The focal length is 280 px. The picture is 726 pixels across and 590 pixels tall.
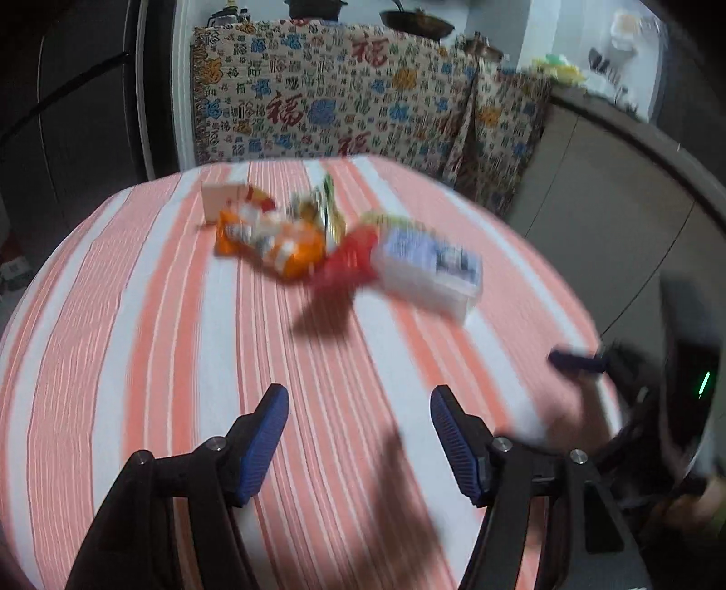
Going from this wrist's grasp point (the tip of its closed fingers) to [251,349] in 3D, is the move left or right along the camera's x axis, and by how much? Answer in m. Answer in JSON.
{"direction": "left", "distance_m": 0.065}

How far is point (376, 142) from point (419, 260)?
32.55 inches

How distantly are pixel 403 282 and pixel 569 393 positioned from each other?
6.47 inches

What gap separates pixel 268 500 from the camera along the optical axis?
0.107 metres

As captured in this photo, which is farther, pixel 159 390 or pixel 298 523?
pixel 159 390

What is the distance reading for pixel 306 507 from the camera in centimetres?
10.8

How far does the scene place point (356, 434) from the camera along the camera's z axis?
13.8 centimetres

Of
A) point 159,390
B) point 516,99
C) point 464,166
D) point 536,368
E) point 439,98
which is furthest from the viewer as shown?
point 464,166

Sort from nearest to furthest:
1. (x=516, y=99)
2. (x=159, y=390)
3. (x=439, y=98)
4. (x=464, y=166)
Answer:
(x=159, y=390) < (x=516, y=99) < (x=439, y=98) < (x=464, y=166)

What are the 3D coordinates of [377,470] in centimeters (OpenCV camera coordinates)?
(1.0, 8.1, 12.6)

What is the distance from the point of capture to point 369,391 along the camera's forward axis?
0.510 ft

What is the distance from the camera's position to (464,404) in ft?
0.514

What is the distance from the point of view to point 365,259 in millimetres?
158

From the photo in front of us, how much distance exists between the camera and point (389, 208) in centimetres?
30.1

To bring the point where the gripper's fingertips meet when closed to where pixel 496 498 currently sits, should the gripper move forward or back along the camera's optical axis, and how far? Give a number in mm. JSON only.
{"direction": "back", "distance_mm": 79}

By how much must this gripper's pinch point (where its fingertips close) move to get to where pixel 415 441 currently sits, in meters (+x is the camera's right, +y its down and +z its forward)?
(0.032, 0.036, 0.008)

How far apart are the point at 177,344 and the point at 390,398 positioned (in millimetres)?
141

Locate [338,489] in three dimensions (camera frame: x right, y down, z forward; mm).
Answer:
(-9, 87, 117)

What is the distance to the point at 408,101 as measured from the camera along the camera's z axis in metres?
0.708

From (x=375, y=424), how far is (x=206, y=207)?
23.6 centimetres

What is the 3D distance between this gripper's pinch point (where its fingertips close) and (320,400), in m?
0.030

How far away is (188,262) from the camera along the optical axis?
203mm

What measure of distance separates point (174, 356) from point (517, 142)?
0.964 m

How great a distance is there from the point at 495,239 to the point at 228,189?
290 mm

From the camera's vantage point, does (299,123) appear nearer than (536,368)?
No

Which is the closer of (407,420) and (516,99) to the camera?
(407,420)

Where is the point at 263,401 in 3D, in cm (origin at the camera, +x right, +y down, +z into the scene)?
(-3.6, 3.4, 10.0)
